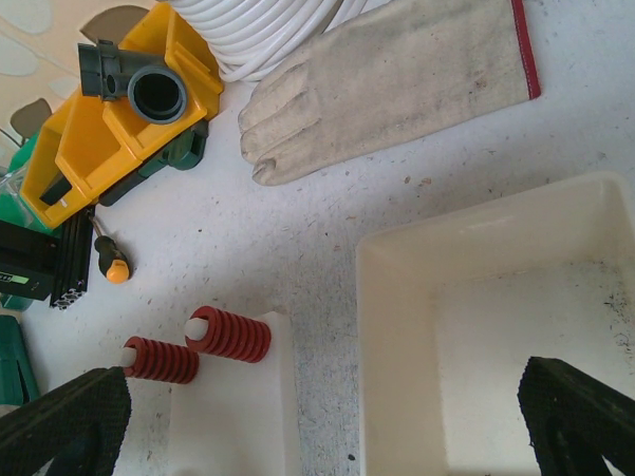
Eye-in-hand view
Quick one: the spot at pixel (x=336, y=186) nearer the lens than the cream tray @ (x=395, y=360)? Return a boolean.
False
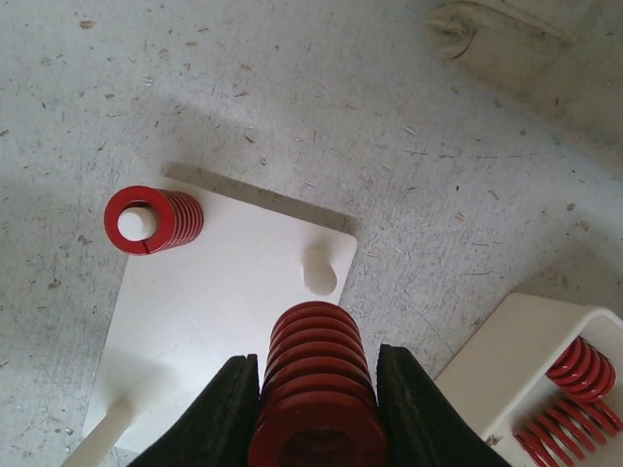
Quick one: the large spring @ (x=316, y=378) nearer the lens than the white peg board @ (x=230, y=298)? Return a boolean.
True
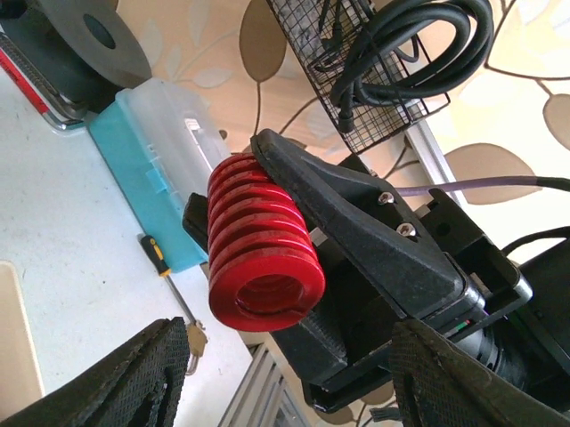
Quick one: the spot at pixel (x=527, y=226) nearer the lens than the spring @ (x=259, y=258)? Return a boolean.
False
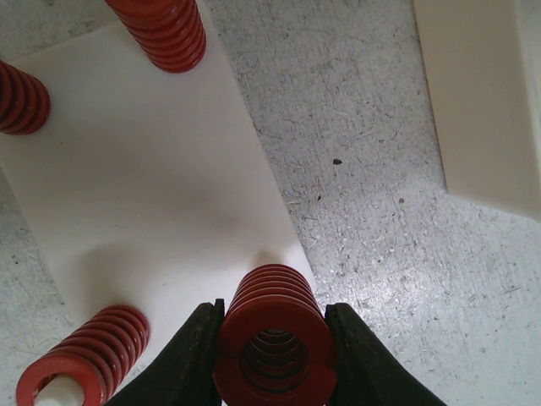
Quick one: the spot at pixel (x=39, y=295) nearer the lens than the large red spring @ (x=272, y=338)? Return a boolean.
False
